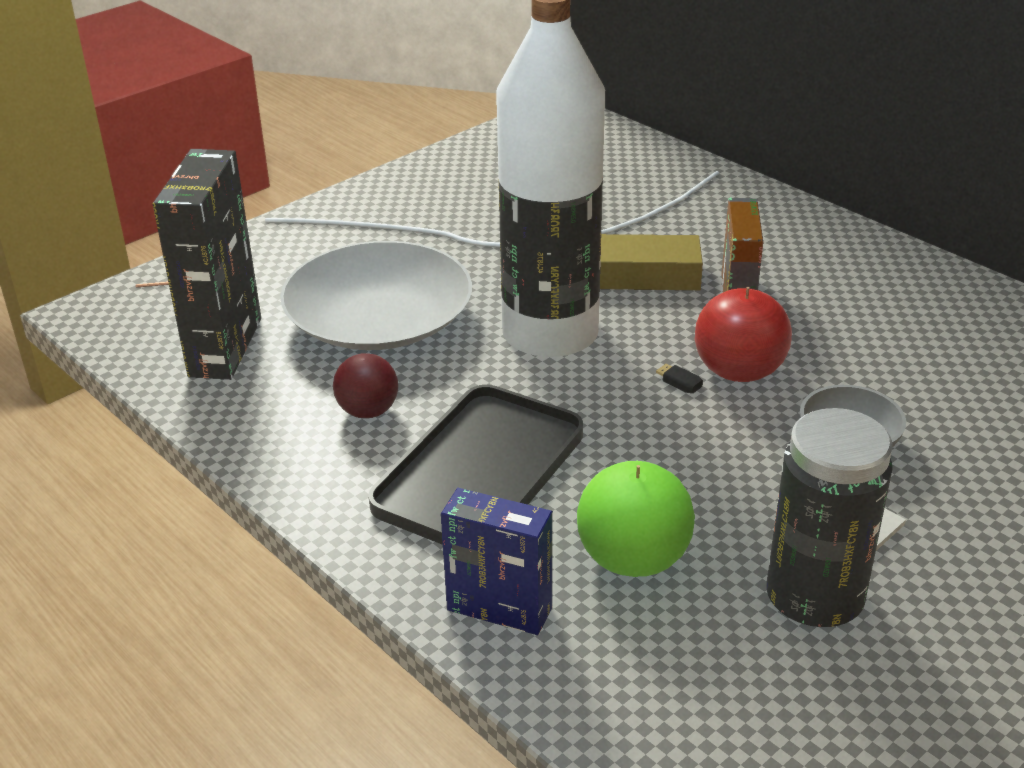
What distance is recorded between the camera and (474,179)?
143.8cm

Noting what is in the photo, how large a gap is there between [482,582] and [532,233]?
0.33m

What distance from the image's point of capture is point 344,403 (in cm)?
107.3

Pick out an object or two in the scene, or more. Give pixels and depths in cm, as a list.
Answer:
- block (650, 262): 123.3 cm
- box (742, 245): 116.2 cm

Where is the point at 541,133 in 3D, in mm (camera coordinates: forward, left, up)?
(1038, -23, 198)

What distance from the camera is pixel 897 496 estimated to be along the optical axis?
39.75 inches

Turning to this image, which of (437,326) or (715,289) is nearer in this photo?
(437,326)

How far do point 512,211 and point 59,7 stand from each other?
1528mm

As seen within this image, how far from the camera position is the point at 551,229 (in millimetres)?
1089

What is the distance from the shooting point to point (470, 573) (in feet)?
2.92

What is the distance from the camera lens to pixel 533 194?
1073 millimetres

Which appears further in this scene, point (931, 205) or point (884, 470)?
point (931, 205)

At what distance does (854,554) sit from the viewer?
85.7cm

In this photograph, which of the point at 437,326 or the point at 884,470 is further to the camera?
the point at 437,326

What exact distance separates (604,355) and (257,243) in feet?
1.30

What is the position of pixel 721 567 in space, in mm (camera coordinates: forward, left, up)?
(951, -152, -133)

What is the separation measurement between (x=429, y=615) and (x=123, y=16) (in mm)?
2842

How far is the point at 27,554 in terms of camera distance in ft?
7.53
